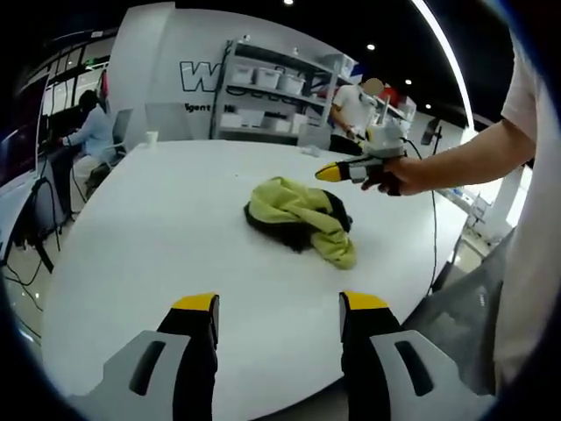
What is the distance between the camera and the point at <163, 235> (mm)?
Answer:
roughly 292 millimeters
Estimate the distance from the camera to the garment at <298, 216>. (Unit: mm)
Answer:
roughly 335 millimeters
The point at <195, 277> or the white round table at <158, 237>, which one's closer?
Answer:
the point at <195, 277>
Estimate depth: the point at <405, 169>. (Unit: mm)
Answer:
roughly 287 millimeters
Is the point at <438, 265> more in the foreground than the point at <159, 105>? (Y/N)
Answer:
Y
